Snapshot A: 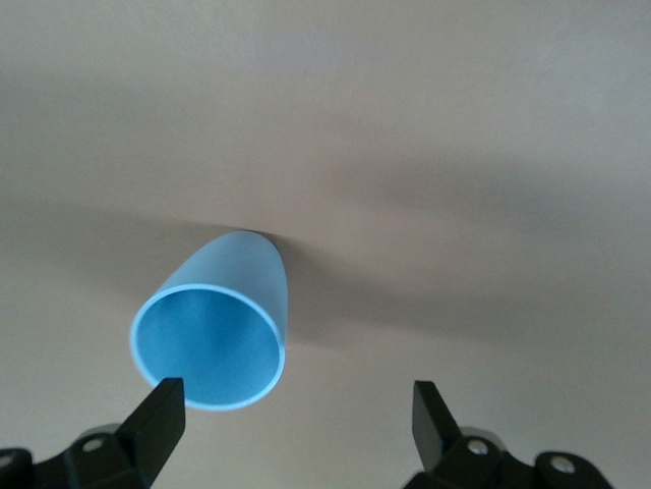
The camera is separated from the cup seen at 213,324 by 26.8 cm.
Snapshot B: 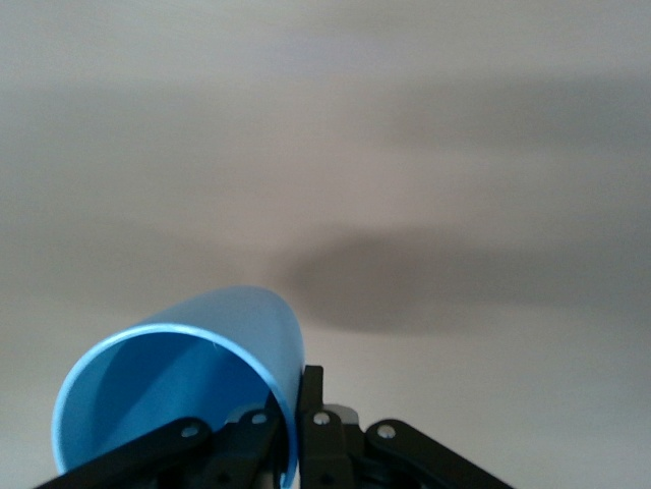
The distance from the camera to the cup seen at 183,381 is 19.1 cm.
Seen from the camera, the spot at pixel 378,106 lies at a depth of 20.9 cm.
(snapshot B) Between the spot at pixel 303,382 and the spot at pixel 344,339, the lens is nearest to the spot at pixel 303,382.
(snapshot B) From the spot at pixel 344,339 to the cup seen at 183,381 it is 12.6 cm.
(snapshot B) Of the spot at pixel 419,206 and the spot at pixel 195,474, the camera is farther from the spot at pixel 419,206.
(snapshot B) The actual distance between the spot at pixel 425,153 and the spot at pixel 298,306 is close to 13.4 cm.
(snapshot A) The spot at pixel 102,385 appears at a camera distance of 34.8 cm.
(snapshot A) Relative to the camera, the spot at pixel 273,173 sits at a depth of 26.7 cm.
